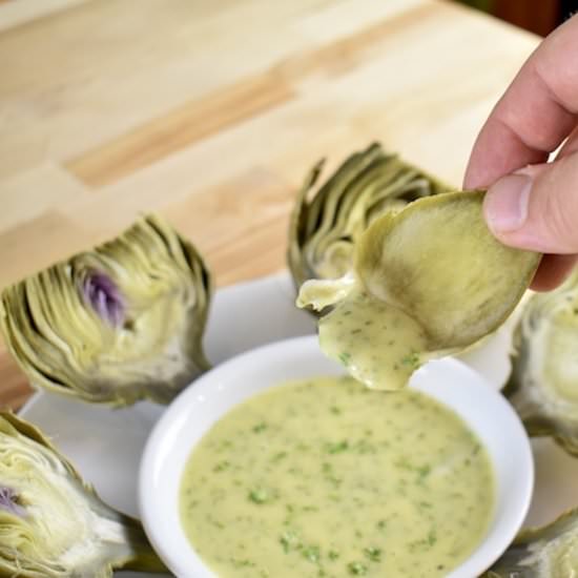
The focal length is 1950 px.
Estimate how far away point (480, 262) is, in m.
0.554
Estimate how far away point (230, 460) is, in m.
0.611
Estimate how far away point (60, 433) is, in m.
0.629
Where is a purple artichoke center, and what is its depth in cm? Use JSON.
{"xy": [104, 297], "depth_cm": 64.3}
